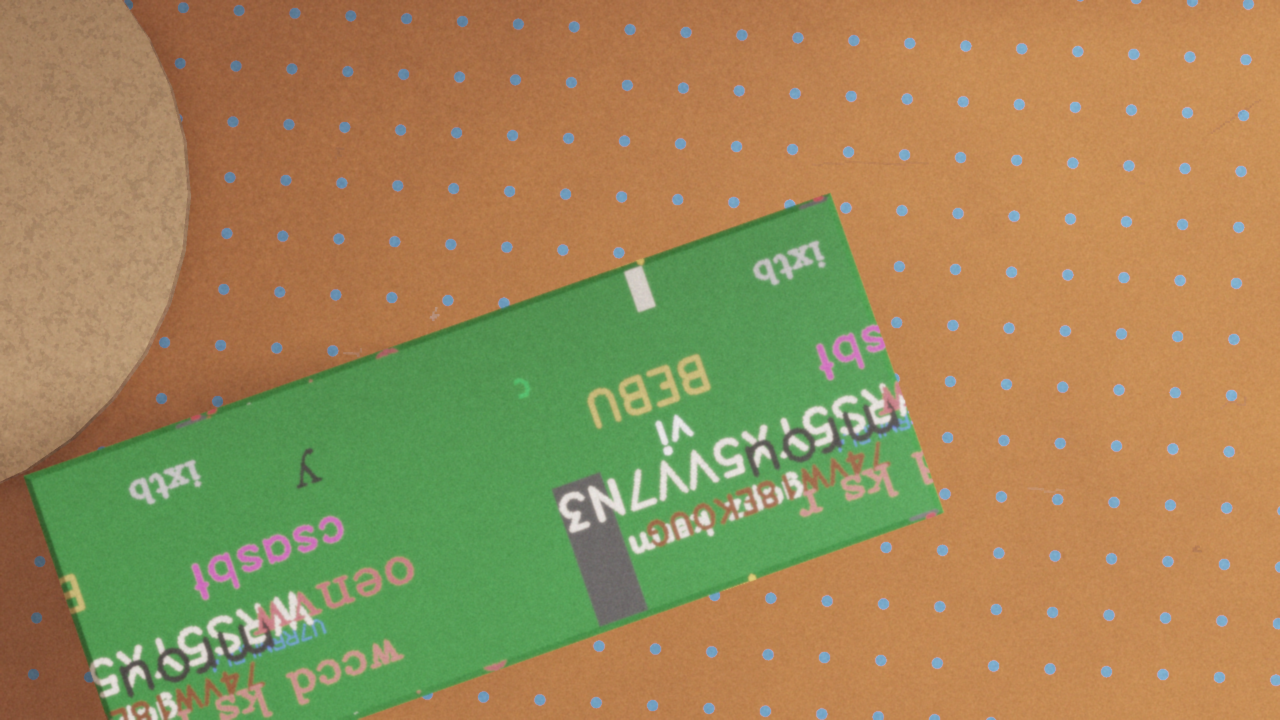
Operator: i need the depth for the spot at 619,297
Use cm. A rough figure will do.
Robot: Looks like 39 cm.
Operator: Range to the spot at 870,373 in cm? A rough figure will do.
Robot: About 39 cm from the camera.
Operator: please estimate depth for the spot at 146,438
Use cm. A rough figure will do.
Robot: Roughly 39 cm from the viewpoint.
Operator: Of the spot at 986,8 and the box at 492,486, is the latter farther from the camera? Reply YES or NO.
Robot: NO.
